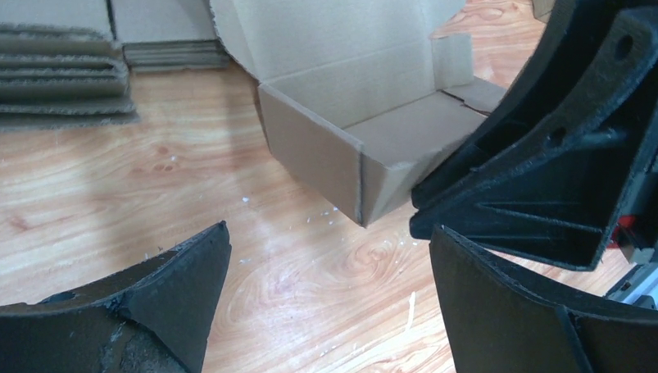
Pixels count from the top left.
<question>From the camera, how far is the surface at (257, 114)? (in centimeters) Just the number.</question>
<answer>24.6</answer>
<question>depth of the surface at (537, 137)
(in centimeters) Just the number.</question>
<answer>13.3</answer>
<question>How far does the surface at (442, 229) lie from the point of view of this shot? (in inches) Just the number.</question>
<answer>5.3</answer>
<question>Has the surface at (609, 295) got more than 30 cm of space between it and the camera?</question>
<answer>Yes.</answer>
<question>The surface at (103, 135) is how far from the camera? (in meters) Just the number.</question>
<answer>0.202</answer>
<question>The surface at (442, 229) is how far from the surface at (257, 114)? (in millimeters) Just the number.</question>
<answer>159</answer>
